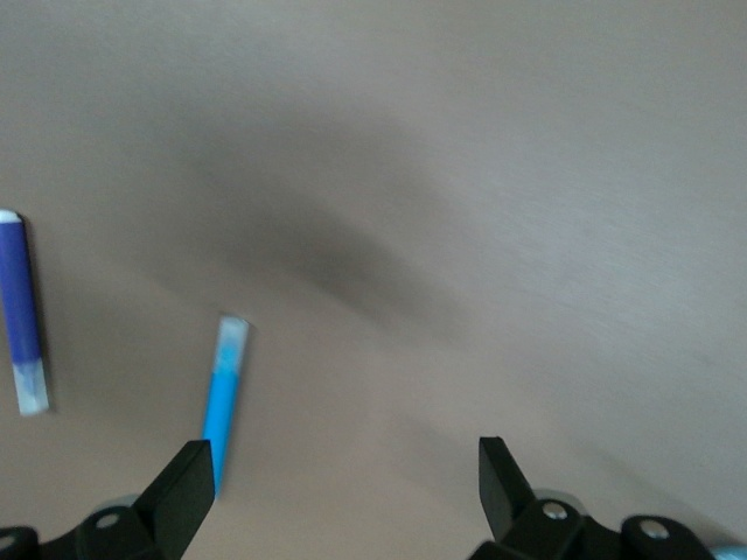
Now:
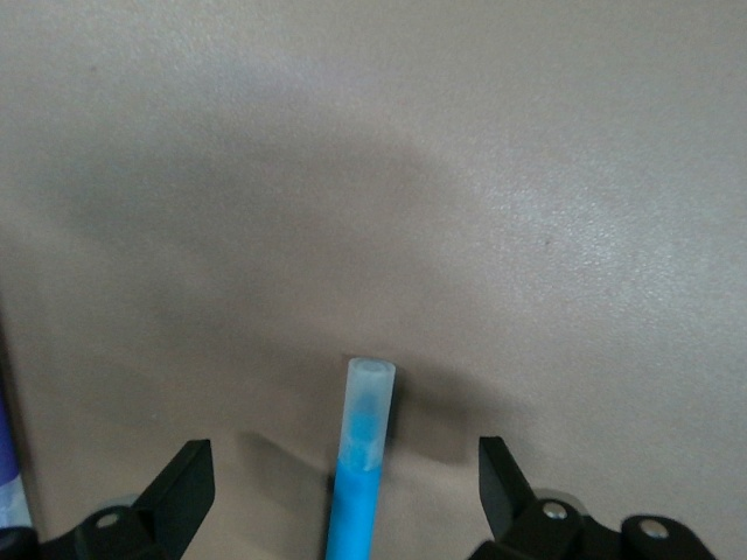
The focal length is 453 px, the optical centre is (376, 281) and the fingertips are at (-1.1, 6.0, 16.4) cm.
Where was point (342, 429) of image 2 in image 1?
[216, 353]
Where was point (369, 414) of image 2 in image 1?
[228, 346]
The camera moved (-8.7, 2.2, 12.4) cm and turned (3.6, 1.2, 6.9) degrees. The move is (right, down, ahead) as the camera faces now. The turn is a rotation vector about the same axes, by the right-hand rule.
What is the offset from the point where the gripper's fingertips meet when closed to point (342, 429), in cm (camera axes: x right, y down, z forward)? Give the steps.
Same point in image 1: (216, 353)
Lens distortion: small
Corrected for the turn = (216, 353) rotated by (-3.6, -1.2, -6.9) degrees = (215, 403)
Disparity in x = 215 - 342 = -127 px
Pixels from centre = 215 - 376 = -161 px
Depth = (focal length * move right - pixels from centre * move ahead) / disparity = (453 * (-8.7) - (-161) * 12.4) / (-127) = (-3941.1 - (-1996.4)) / (-127) = -1944.7 / (-127) = 15.3 cm
Right of the camera = (x - centre x) * depth / focal length = (342 - 376) * 15.3 / 453 = -1.1 cm
Down from the camera = (y - centre y) * depth / focal length = (429 - 281) * 15.3 / 453 = 5.0 cm
From the fingertips = (right, down, depth) - fingertips = (-1.1, 5.0, 15.3) - (-1.1, 6.0, 16.4) = (0.0, -1.0, -1.1) cm
If I closed now, would that point be between the fingertips? maybe
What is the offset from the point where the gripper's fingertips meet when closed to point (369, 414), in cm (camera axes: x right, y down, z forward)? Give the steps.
Same point in image 1: (228, 346)
Lens distortion: small
Corrected for the turn = (228, 346) rotated by (-3.6, -1.2, -6.9) degrees = (226, 394)
Disparity in x = 226 - 369 = -143 px
Pixels from centre = 226 - 376 = -150 px
Depth = (focal length * move right - pixels from centre * move ahead) / disparity = (453 * (-8.7) - (-150) * 12.4) / (-143) = (-3941.1 - (-1860)) / (-143) = -2081.1 / (-143) = 14.6 cm
Right of the camera = (x - centre x) * depth / focal length = (369 - 376) * 14.6 / 453 = -0.2 cm
Down from the camera = (y - centre y) * depth / focal length = (414 - 281) * 14.6 / 453 = 4.3 cm
From the fingertips = (right, down, depth) - fingertips = (-0.2, 4.3, 14.6) - (-1.1, 6.0, 16.4) = (0.9, -1.7, -1.8) cm
If I closed now, would that point be between the fingertips? no
